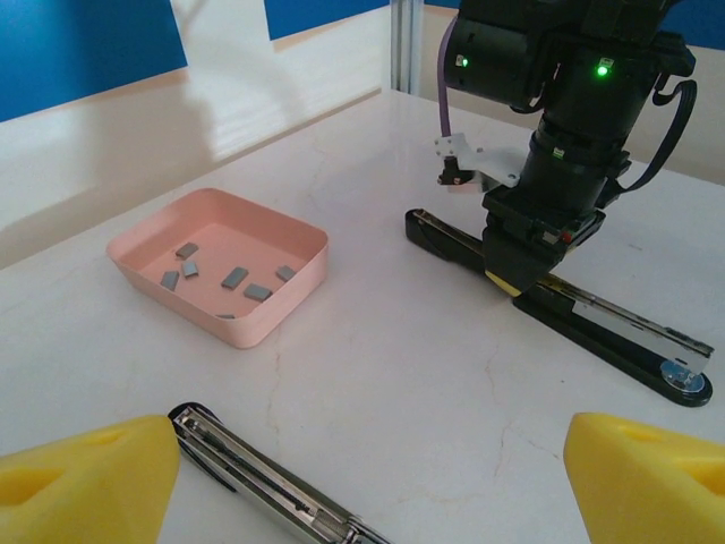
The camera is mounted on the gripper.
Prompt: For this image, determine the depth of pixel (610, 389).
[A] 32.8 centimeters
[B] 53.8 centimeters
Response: A

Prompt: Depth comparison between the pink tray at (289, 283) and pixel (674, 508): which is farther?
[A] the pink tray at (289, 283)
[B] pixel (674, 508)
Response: A

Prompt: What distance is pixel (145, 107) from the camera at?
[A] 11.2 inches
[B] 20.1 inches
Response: B

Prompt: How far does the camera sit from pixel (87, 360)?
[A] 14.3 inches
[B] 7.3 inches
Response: A

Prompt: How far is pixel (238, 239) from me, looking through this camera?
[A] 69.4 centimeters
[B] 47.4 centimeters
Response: B

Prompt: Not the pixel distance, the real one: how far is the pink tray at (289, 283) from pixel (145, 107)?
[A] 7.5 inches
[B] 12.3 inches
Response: B

